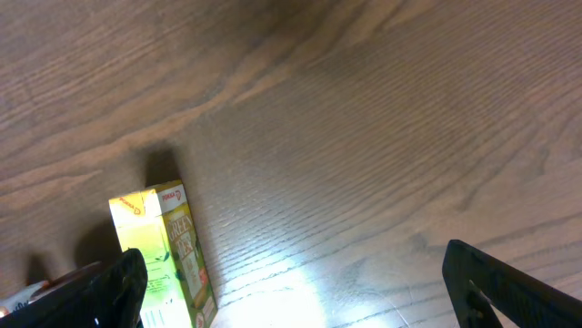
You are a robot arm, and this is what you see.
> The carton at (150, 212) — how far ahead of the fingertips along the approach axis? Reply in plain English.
Roughly 4.4 inches.
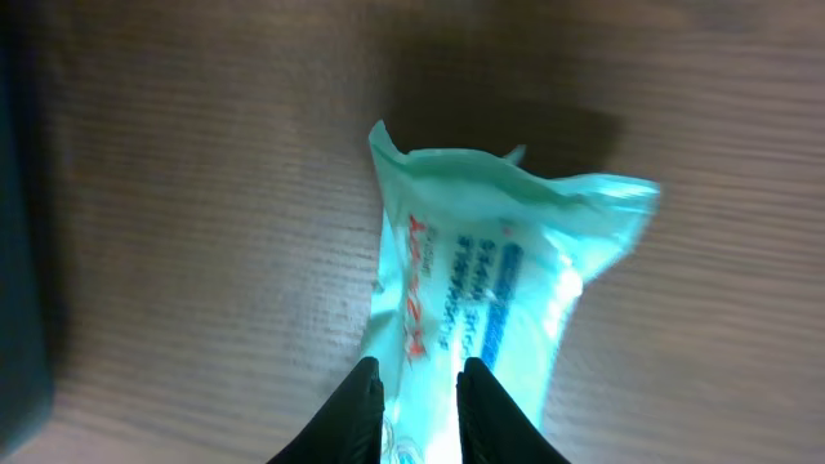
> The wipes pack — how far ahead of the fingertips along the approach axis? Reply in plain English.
Roughly 1.0 inches.
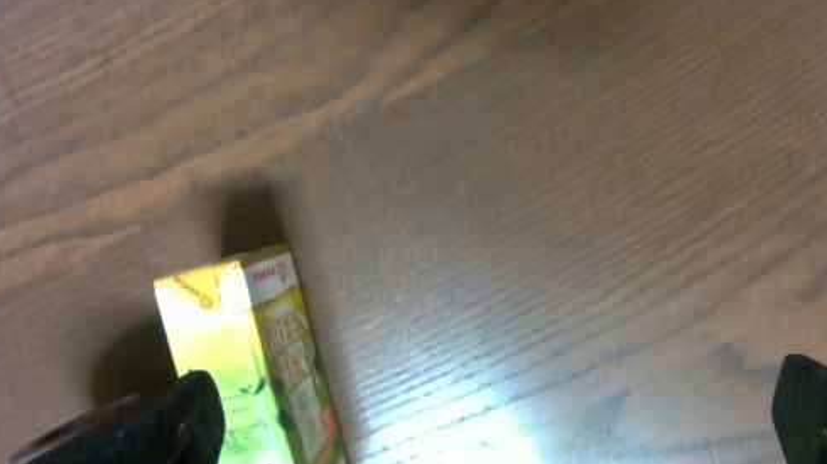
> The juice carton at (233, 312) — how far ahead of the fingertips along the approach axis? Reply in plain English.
Roughly 4.4 inches.
